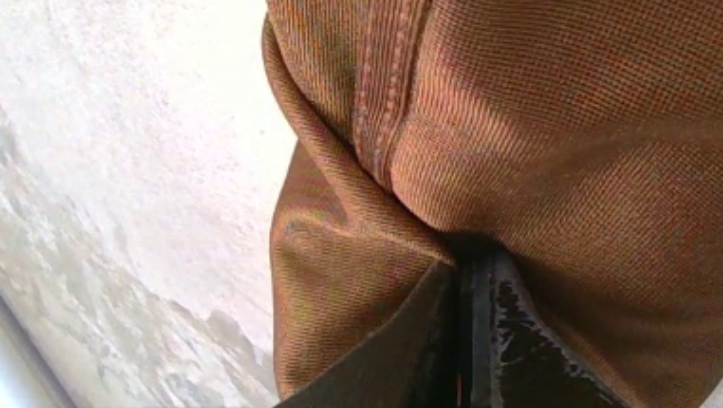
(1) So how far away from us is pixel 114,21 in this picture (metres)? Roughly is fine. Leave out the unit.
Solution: 0.20
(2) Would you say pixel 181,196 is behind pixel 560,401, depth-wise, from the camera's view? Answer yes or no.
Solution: yes
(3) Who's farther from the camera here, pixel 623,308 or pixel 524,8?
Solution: pixel 623,308
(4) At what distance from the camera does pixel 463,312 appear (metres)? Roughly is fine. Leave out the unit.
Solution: 0.12
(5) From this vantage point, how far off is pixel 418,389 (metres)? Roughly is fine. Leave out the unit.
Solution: 0.09
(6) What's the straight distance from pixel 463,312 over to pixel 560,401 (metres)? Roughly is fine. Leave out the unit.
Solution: 0.04
